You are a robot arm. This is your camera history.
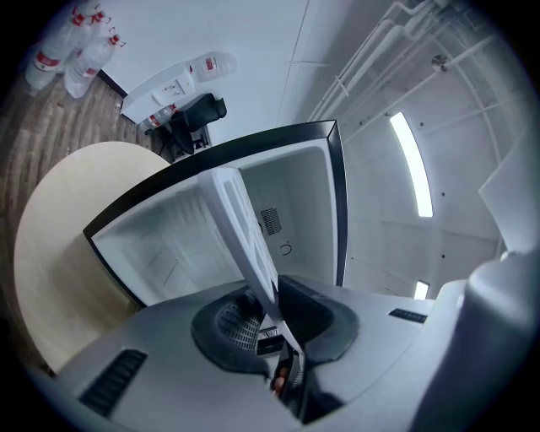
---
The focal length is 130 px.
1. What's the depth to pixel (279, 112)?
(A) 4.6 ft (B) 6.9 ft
B
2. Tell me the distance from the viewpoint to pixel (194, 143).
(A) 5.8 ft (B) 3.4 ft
A
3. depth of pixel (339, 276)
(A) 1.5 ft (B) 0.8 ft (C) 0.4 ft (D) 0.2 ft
B
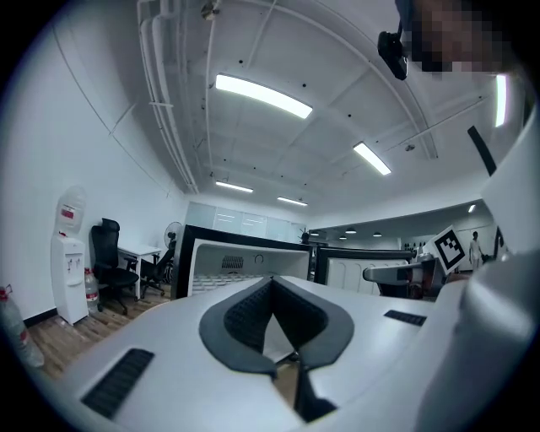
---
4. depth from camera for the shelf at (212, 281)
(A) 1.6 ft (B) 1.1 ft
B
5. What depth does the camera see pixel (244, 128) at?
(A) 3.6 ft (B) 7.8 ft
B
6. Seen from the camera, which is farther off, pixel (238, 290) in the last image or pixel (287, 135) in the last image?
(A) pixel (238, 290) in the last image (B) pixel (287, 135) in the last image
B
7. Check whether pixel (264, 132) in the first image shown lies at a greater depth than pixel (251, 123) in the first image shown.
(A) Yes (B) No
B
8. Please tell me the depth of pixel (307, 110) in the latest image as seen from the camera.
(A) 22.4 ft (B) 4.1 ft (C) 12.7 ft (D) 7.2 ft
B
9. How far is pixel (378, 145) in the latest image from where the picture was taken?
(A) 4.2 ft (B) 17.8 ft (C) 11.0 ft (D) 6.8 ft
D
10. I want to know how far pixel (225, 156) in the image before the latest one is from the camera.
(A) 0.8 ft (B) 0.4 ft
B
